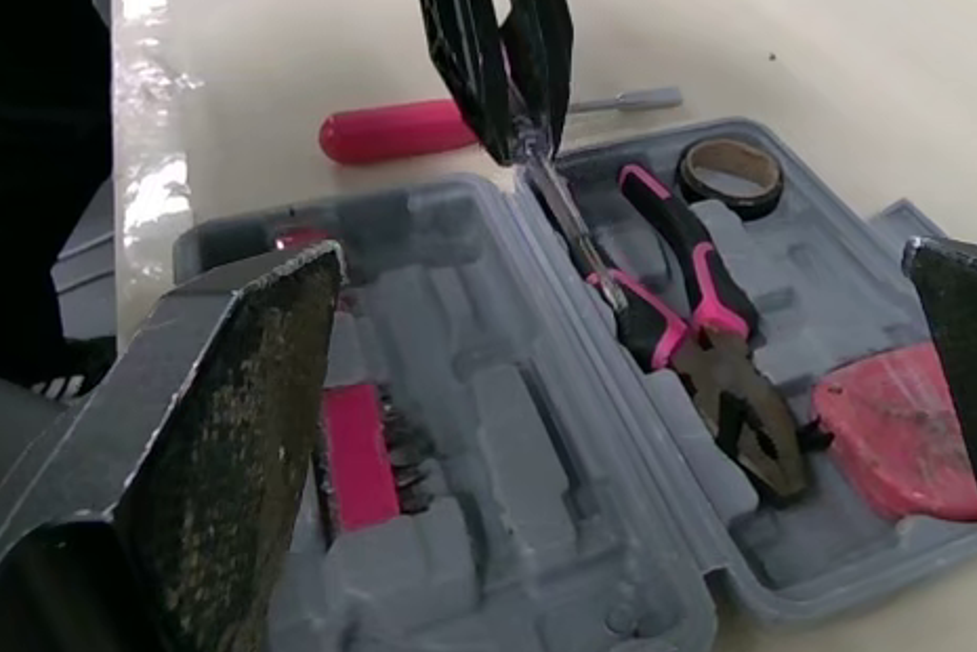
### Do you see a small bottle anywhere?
no

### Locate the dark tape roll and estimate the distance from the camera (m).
(730, 173), 0.343 m

